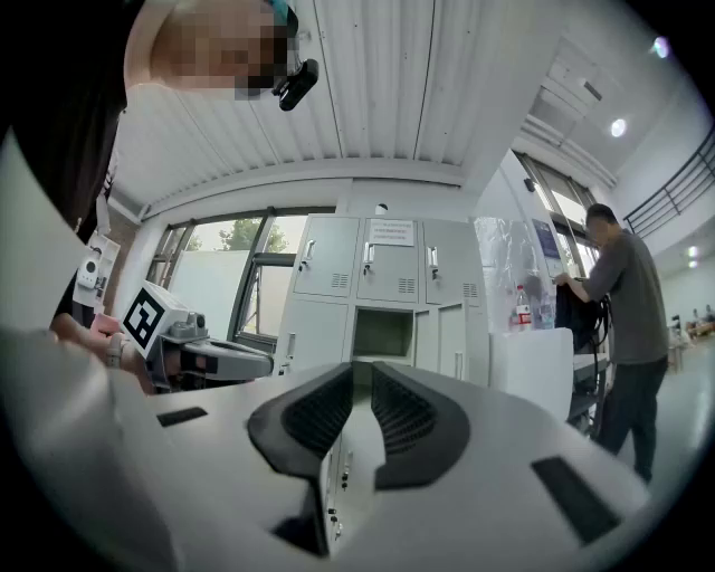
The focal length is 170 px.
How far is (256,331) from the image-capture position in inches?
59.29

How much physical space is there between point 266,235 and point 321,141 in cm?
121.6

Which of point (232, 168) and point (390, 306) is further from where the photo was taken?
point (232, 168)

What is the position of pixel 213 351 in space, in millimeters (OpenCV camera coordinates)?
(-160, 77, 142)

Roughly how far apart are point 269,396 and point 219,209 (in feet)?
9.98

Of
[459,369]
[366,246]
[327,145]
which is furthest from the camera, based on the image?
[327,145]

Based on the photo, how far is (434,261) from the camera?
2.401ft

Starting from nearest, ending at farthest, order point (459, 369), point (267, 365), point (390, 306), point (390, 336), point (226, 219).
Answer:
point (267, 365) → point (459, 369) → point (390, 306) → point (390, 336) → point (226, 219)

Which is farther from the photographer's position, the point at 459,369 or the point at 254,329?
the point at 254,329

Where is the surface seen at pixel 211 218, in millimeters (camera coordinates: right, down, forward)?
(-2419, -1022, 2115)

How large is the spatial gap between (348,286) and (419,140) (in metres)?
1.59

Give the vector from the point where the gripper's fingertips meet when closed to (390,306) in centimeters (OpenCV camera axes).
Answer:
(13.0, 5.2, 57.7)

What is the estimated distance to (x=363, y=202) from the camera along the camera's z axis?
59.54 inches

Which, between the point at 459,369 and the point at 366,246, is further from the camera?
the point at 366,246

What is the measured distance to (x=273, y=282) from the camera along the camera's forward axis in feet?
5.47

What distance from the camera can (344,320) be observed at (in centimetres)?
67.9

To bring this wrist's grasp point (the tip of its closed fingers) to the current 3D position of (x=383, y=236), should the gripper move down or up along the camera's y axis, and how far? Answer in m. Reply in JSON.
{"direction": "up", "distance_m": 0.272}

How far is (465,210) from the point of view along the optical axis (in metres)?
1.41

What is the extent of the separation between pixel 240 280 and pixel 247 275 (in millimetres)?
92

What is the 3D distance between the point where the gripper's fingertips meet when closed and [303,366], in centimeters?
64.0

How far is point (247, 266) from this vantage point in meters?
1.60

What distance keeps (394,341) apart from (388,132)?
5.858 feet

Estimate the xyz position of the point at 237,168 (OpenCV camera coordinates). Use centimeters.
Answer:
(-156.6, -144.0, 161.7)

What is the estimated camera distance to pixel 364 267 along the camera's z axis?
749 mm

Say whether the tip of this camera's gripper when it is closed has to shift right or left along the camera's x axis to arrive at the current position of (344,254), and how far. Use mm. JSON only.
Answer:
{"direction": "left", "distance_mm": 68}

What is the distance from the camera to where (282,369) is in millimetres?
623

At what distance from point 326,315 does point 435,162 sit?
186.2cm
